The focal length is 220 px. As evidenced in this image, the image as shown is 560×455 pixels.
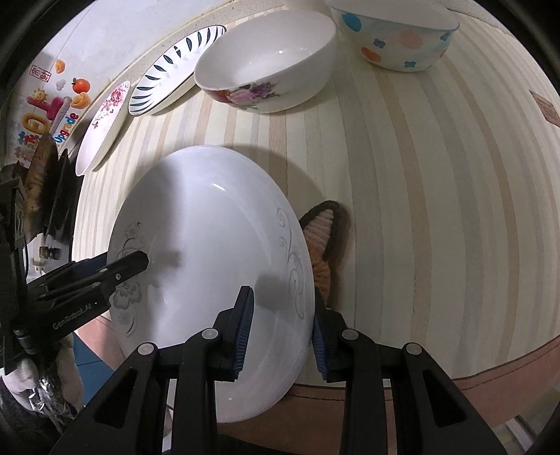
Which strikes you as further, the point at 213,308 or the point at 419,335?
the point at 213,308

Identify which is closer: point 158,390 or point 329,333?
point 158,390

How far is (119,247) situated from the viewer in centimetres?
16.8

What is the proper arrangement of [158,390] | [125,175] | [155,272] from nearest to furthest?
[158,390]
[155,272]
[125,175]

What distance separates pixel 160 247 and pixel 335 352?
17.4 cm

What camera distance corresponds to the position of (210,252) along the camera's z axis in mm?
161

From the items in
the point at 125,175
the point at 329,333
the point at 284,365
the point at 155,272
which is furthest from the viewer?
the point at 125,175

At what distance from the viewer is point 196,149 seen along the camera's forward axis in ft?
0.465

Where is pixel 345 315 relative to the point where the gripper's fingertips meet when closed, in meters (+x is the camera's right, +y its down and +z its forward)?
(0.042, 0.015, 0.001)

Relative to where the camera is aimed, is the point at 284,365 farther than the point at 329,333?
Yes

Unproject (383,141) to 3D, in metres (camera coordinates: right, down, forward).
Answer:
(0.075, -0.069, 0.131)

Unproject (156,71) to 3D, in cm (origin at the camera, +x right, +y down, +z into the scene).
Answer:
(-21.9, -29.8, 25.6)

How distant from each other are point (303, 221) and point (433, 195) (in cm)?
9.4

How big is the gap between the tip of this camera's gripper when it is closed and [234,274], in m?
0.040

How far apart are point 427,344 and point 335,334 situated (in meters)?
0.090

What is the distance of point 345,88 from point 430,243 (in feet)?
0.453

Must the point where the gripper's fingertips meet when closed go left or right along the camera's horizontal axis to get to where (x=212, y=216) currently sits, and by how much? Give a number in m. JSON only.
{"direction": "left", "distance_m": 0.051}

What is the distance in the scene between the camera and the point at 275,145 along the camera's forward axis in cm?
16.1

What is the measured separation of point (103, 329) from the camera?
0.780 ft

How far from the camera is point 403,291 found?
0.390 ft

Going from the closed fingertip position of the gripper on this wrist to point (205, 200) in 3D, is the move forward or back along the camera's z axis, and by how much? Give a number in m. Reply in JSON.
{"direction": "forward", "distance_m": 0.032}

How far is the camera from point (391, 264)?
12.4 cm

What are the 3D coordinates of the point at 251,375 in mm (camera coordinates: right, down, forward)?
(-18, 90, 119)

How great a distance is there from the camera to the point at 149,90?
0.258m

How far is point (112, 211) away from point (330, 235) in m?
0.297

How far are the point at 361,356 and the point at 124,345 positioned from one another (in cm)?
20.1

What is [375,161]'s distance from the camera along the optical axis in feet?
0.436
